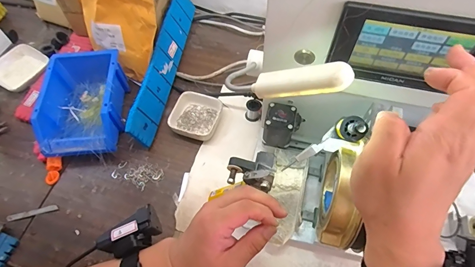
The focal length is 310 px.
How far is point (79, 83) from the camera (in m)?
0.52
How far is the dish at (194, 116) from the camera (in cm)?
57.0
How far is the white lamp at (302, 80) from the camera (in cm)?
26.3
